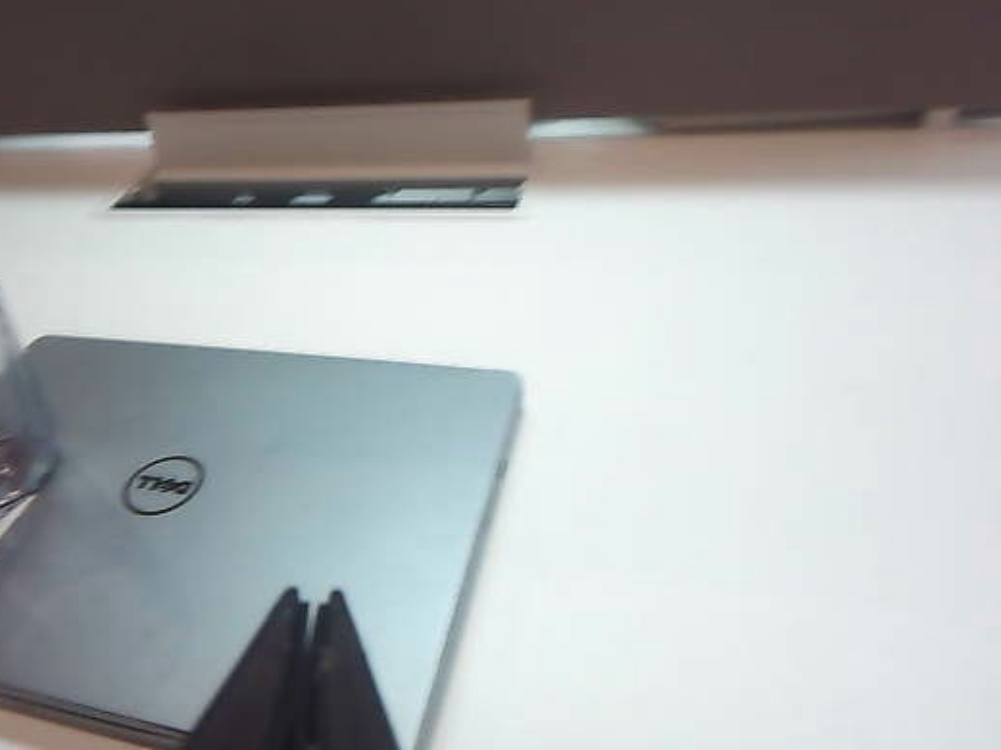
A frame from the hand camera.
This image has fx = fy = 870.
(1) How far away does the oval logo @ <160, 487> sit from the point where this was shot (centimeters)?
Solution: The oval logo @ <160, 487> sits about 43.9 centimeters away.
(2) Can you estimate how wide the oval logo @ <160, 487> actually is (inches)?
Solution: I'd say 1.6 inches.
